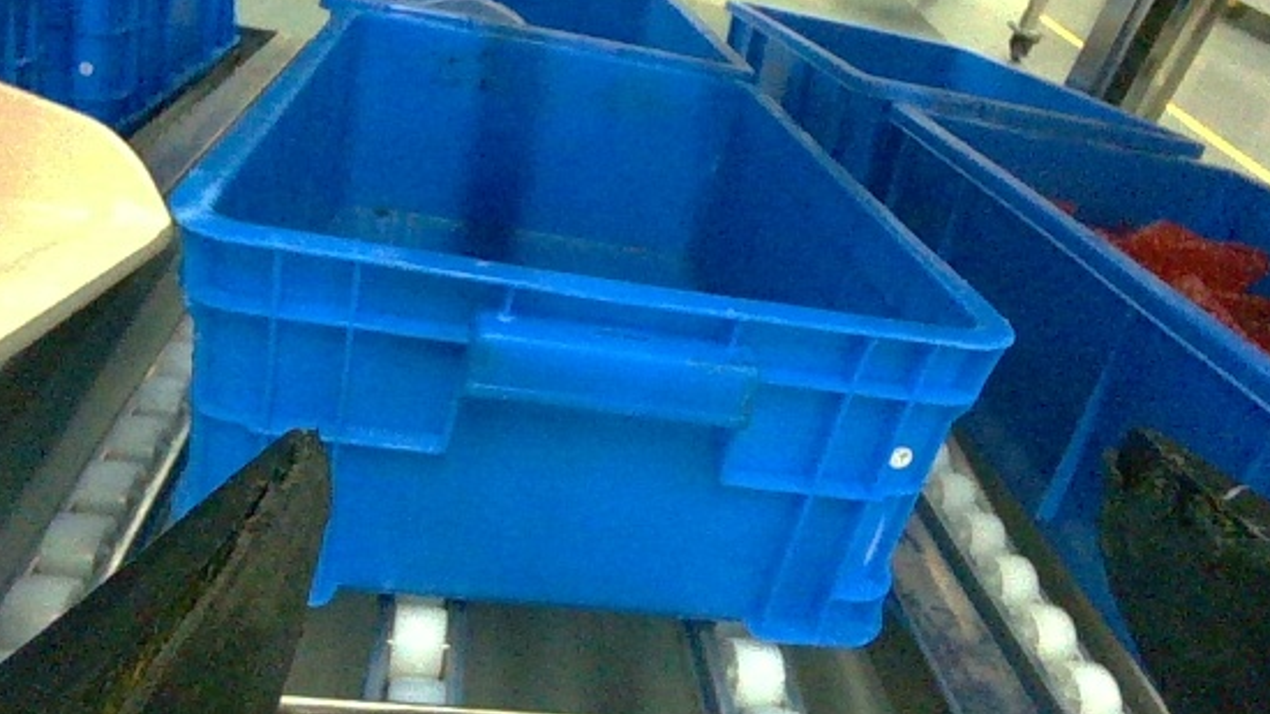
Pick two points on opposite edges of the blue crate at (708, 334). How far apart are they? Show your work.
Real span ≈ 30.1 cm
Opposite edges: (185, 291), (993, 358)
Span in pixels = sqrt((993 - 185)^2 + (358 - 291)^2) = 811 px
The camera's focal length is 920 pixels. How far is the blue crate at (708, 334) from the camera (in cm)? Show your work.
Distance from the camera = focal length * real span / span in pixels = 920 * 30.1 / 811 = 34.1 cm
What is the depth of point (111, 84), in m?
0.78
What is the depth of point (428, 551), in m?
0.37
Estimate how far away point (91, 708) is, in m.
0.06
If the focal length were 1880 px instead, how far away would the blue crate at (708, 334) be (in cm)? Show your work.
Distance from the camera = focal length * real span / span in pixels = 1880 * 30.1 / 811 = 69.8 cm
